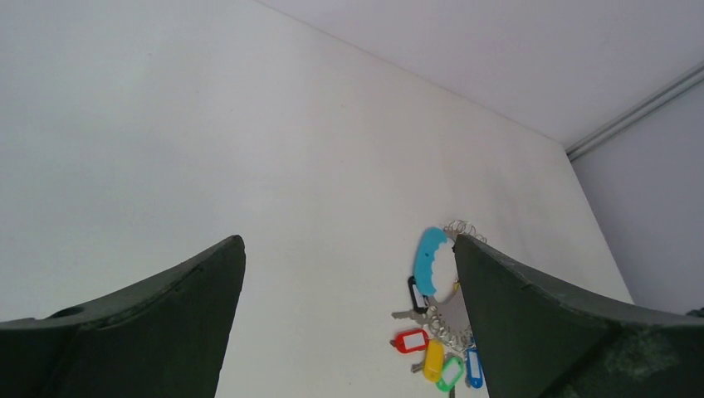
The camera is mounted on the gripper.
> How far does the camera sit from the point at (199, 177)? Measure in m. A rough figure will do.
~0.39 m
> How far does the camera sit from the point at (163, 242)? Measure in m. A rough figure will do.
~0.34 m
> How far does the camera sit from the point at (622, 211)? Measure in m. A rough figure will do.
~0.82 m
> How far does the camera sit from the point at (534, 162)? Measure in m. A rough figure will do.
~0.80 m
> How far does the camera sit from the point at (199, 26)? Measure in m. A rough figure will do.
~0.50 m
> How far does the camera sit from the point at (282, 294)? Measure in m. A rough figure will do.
~0.37 m
